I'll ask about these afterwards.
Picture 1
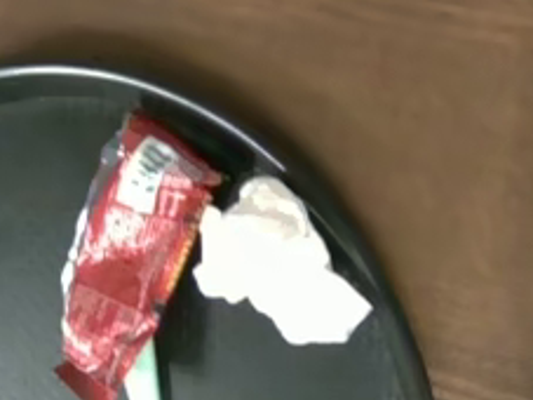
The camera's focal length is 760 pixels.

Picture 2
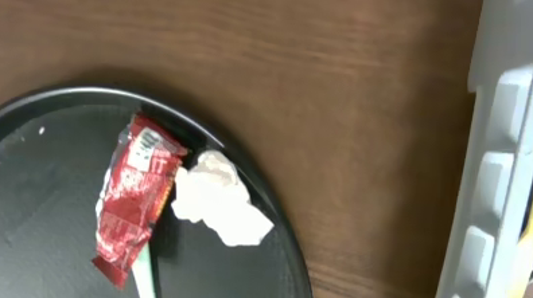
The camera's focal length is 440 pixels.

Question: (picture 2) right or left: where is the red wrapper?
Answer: Left

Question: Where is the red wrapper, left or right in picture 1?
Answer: Left

